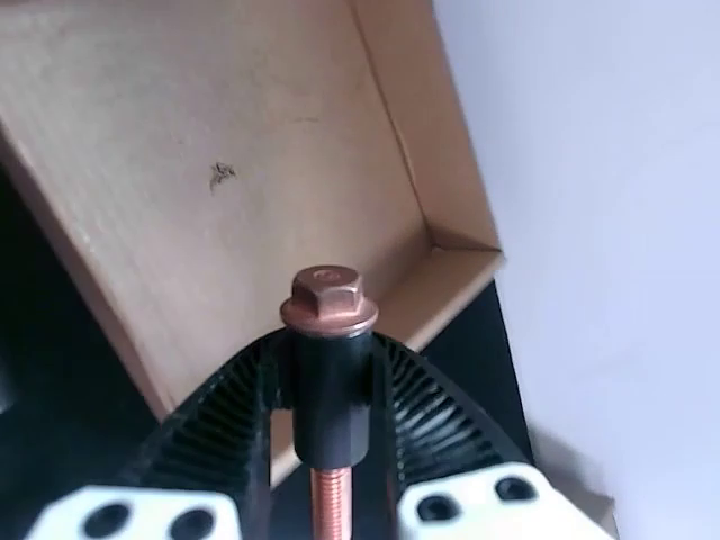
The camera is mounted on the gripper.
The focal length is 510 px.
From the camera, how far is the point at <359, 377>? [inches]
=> 4.6 in or so.
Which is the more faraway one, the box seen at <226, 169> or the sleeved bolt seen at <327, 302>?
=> The box, it's more distant.
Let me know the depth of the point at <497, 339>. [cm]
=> The point at <497, 339> sits about 52.0 cm away.
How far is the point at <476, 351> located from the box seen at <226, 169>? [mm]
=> Roughly 314 mm in a straight line.
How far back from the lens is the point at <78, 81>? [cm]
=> It's 22.0 cm away.
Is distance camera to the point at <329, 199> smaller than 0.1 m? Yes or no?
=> no
